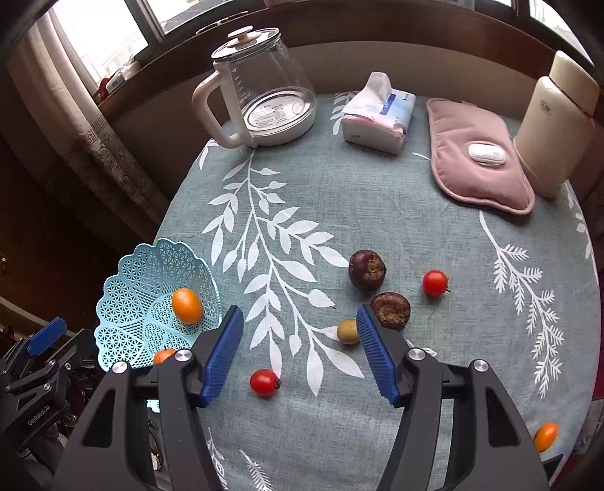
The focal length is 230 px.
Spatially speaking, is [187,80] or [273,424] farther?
[187,80]

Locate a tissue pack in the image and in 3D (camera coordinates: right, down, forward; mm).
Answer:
(378, 113), at (112, -195, 281)

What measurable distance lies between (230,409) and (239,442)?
0.044 meters

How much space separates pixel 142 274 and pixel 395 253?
0.337 metres

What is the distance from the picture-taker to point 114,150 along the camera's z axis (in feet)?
2.003

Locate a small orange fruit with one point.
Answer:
[546,437]

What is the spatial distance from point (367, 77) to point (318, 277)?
0.442 m

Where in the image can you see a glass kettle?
(264, 87)

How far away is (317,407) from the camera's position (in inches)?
7.76

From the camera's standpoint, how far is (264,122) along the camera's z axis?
0.358 metres

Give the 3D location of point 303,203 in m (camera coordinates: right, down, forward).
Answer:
(0.004, -0.060, 0.299)

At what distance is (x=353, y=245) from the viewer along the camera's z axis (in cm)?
26.3

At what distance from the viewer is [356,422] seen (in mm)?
180

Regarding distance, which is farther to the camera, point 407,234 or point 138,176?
point 138,176

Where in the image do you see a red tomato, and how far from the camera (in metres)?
[264,382], 0.201 metres

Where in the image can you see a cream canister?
(559, 121)

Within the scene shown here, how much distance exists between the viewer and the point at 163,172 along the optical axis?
87.1 cm

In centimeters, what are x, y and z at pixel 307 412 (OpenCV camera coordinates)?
(0.7, 16.7, 19.5)

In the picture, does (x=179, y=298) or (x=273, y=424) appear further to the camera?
(x=179, y=298)

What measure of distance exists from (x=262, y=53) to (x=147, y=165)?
879mm

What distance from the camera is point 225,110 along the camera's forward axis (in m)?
0.558

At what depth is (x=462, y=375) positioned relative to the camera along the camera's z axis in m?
0.065

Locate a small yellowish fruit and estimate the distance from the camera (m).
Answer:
[347, 331], 0.207 m
